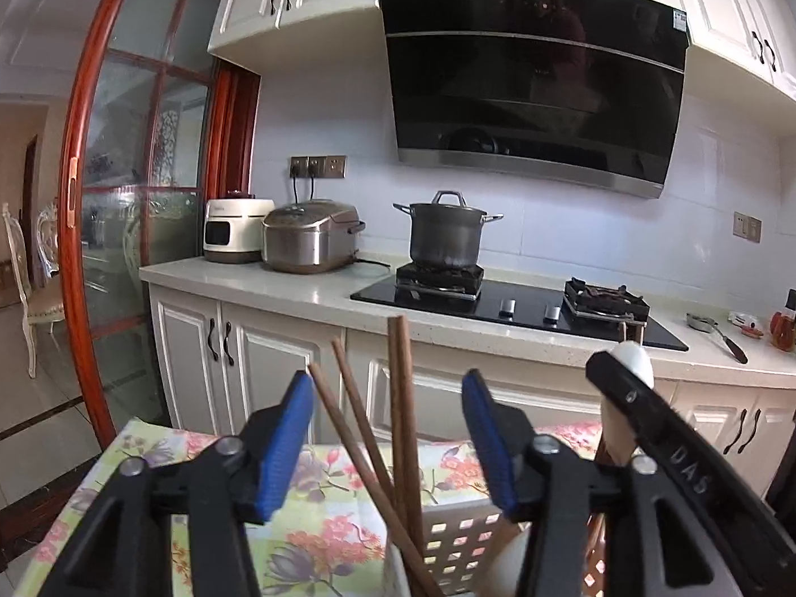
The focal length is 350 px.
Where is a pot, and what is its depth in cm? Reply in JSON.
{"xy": [444, 240], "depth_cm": 86.0}
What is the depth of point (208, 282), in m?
0.858
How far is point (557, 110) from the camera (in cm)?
83.1
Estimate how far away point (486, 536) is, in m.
0.174
